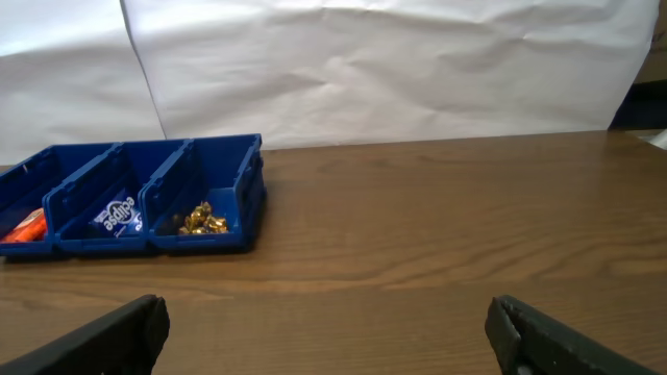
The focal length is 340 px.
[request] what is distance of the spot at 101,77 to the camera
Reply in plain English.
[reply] Along the camera's viewing axis, the spot at 101,77 is 21.4 inches out.
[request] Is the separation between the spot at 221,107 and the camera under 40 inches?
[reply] yes
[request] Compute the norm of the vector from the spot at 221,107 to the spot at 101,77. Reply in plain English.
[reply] A string stretched from the spot at 221,107 to the spot at 101,77 would measure 7.5 inches.
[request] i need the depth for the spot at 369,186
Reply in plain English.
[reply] The picture puts the spot at 369,186 at a depth of 19.3 inches.
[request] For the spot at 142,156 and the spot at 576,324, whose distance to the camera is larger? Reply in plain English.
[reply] Depth comparison of the spot at 142,156 and the spot at 576,324: the farther is the spot at 142,156.
